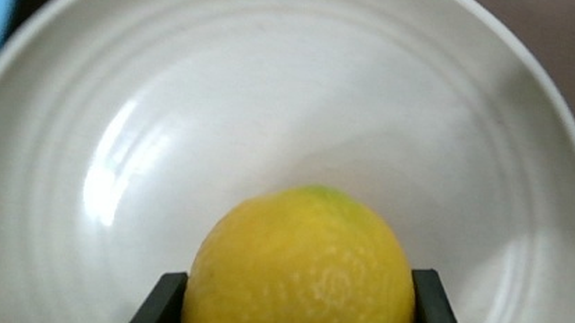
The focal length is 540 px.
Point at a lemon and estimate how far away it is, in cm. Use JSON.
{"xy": [300, 306], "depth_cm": 11.5}
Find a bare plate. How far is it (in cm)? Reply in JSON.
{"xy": [305, 78], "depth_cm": 15.9}
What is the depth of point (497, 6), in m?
0.16
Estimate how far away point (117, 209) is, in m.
0.17
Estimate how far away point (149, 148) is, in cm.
16.5
